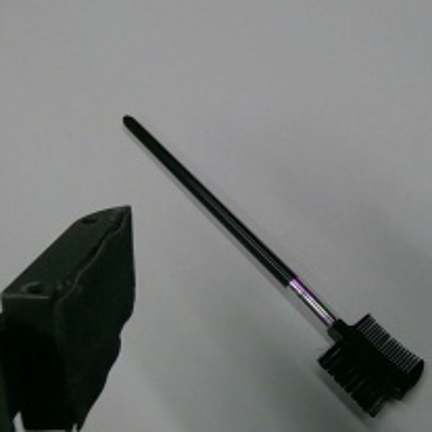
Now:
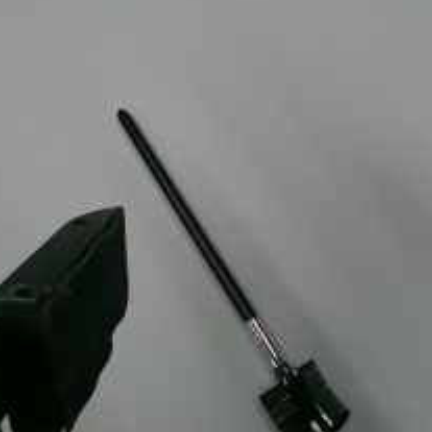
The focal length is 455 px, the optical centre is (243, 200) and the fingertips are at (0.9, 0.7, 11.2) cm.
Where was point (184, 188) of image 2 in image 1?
[200, 176]
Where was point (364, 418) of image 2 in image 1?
out of view
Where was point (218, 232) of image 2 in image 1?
[242, 209]
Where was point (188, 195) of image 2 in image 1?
[205, 181]
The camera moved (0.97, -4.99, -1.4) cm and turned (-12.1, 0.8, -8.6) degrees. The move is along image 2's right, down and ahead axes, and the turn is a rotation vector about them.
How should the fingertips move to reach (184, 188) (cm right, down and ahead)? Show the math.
Match in image 1: (200, 176)
Lens distortion: small
With the camera's turn undone = (200, 176) rotated by (12.1, -0.8, 8.6) degrees = (204, 70)
Disparity in y = 70 - 188 = -118 px
Pixels from centre = 70 - 200 = -130 px
Depth = (focal length · move down - pixels from centre · move ahead) / disparity = (455 · (-4.99) - (-130) · (-1.4)) / (-118) = (-2270.45 - 182) / (-118) = -2452.45 / (-118) = 20.8 cm
Right of the camera = (x - centre x) · depth / focal length = (184 - 243) · 20.8 / 455 = -2.7 cm
Down from the camera = (y - centre y) · depth / focal length = (188 - 200) · 20.8 / 455 = -0.5 cm
From the fingertips = (right, down, depth) - fingertips = (-2.7, -0.5, 20.8) - (0.9, 0.7, 11.2) = (-3.6, -1.2, 9.6) cm
Between the fingers? no
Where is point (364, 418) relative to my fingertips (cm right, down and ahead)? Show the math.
Match in image 1: out of view, so can't triangulate
Depth ≈ 16.5 cm
Right of the camera = (x - centre x) · depth / focal length = (364 - 243) · 16.5 / 455 = 4.4 cm
Down from the camera = (y - centre y) · depth / focal length = (418 - 200) · 16.5 / 455 = 7.9 cm
From the fingertips = (right, down, depth) - fingertips = (4.4, 7.9, 16.5) - (0.9, 0.7, 11.2) = (3.5, 7.2, 5.3) cm
Between the fingers? no
